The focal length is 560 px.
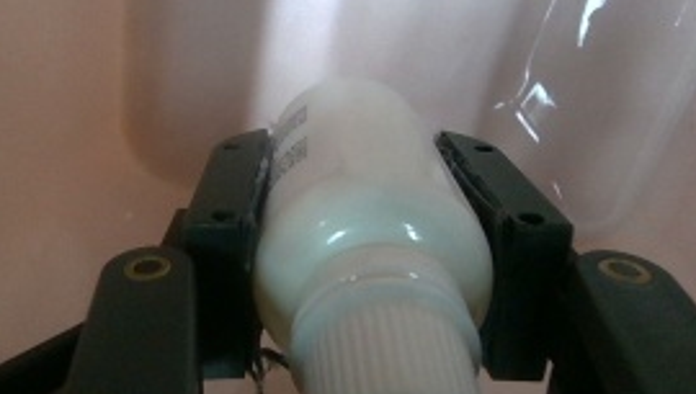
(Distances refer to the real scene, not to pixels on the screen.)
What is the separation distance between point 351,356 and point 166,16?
0.10m

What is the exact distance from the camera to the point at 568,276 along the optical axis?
7.9 centimetres

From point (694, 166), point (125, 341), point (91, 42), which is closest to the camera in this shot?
point (125, 341)

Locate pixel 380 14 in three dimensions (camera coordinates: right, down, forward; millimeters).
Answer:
(8, -44, 133)

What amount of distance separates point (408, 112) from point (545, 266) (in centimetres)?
3.8

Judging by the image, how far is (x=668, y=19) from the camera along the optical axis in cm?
13.5

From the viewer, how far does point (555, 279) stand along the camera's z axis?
0.269ft

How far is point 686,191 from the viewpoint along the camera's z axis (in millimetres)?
158

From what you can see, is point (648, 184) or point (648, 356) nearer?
point (648, 356)

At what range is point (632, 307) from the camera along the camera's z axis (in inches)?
2.74

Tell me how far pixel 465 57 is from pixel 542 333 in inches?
3.01

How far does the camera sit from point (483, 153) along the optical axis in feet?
0.33

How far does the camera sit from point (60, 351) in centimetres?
6.8

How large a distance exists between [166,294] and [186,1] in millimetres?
87

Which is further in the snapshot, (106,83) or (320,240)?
(106,83)

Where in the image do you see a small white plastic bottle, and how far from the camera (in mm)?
[369,220], 76 mm

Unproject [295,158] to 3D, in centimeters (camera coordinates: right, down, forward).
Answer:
(-0.8, -0.6, 8.8)

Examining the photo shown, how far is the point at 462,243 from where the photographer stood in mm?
78
